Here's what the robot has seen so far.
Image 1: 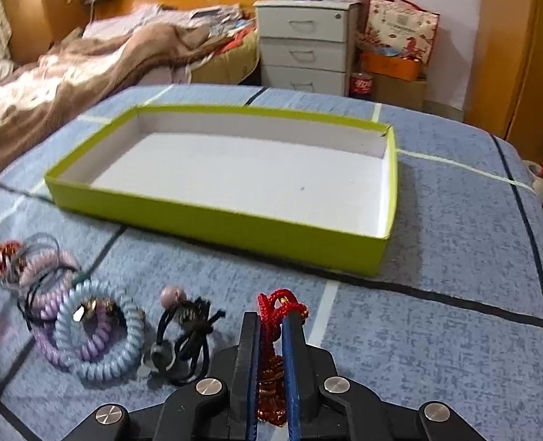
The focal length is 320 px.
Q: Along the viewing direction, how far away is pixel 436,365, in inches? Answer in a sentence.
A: Its depth is about 5.5 inches.
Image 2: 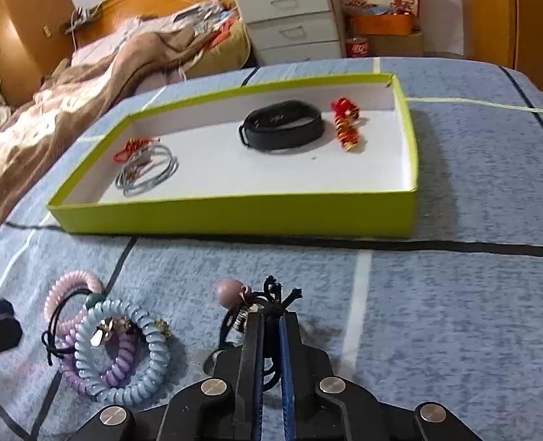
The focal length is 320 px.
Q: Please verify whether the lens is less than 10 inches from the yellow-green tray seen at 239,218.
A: Yes
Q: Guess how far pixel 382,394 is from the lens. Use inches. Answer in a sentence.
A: The depth is 4.4 inches.
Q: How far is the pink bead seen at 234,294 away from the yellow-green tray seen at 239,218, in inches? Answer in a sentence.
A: My estimate is 1.9 inches.
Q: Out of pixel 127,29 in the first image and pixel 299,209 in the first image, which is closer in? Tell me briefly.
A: Pixel 299,209 in the first image.
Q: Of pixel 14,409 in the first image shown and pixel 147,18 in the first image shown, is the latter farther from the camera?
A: Yes
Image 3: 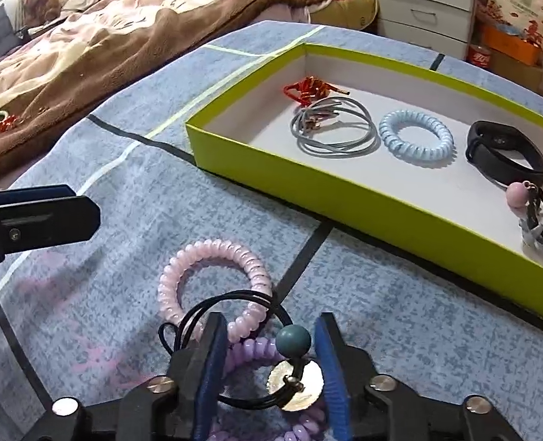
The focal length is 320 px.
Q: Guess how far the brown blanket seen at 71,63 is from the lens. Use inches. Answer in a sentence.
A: It's 22.0 inches away.
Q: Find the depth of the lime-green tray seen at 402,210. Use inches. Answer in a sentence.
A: It's roughly 5.1 inches from the lens.
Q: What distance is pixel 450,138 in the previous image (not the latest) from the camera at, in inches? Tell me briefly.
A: About 8.3 inches.
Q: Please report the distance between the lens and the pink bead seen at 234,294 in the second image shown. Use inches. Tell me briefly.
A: Maybe 5.7 inches.
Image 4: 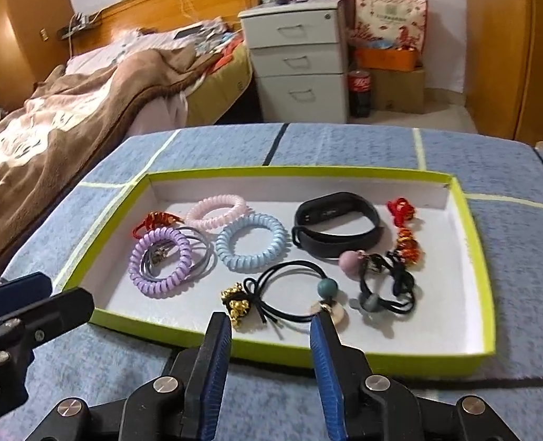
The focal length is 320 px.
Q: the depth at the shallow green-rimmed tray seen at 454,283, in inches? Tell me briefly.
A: Looks like 7.5 inches.
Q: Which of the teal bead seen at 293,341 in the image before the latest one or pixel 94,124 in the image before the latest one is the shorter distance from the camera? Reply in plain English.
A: The teal bead seen at 293,341 in the image before the latest one, I think.
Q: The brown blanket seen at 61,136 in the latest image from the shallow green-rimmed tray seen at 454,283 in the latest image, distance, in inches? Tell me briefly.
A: Approximately 34.6 inches.
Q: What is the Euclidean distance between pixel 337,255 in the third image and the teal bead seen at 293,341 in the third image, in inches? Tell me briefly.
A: Close to 2.1 inches.
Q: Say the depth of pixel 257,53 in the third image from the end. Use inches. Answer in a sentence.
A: I'd say 51.2 inches.
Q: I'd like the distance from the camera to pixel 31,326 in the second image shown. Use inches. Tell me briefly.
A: Approximately 7.2 inches.
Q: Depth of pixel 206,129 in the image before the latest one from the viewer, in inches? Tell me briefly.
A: Looks like 7.6 inches.
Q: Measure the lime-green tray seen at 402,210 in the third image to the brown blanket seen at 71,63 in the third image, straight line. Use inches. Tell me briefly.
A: 29.3 inches
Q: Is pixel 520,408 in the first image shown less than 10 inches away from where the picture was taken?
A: Yes
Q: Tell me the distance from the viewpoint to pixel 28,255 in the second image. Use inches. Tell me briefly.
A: About 9.7 inches from the camera.
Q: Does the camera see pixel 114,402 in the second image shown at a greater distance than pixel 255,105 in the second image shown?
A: No
